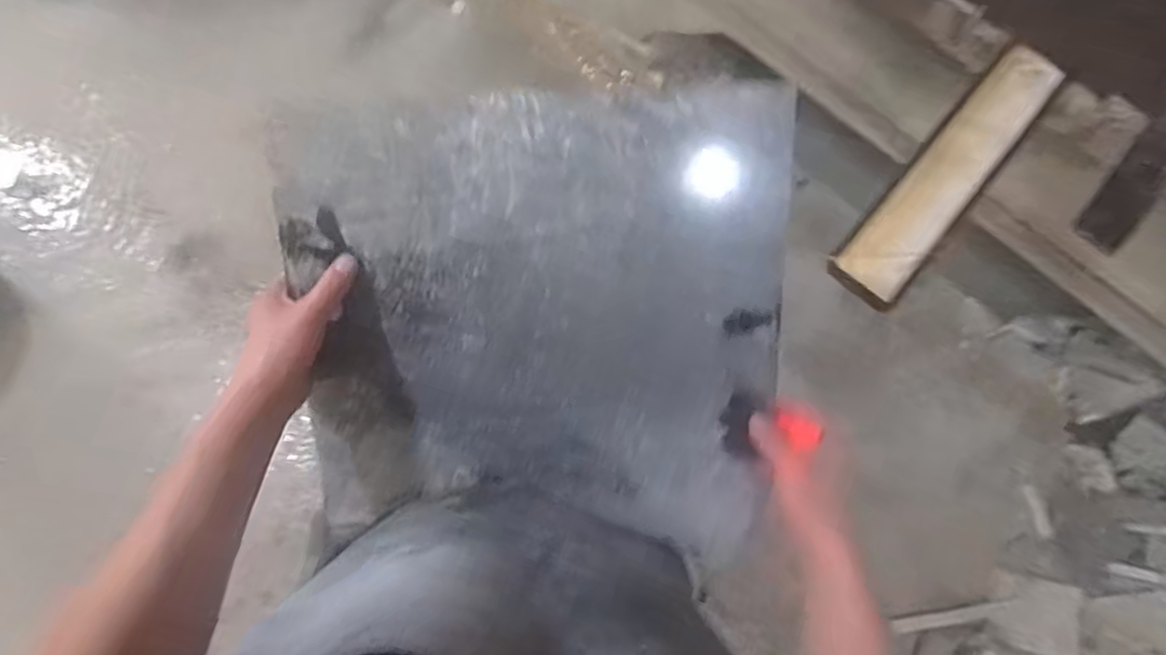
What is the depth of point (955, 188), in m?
0.798
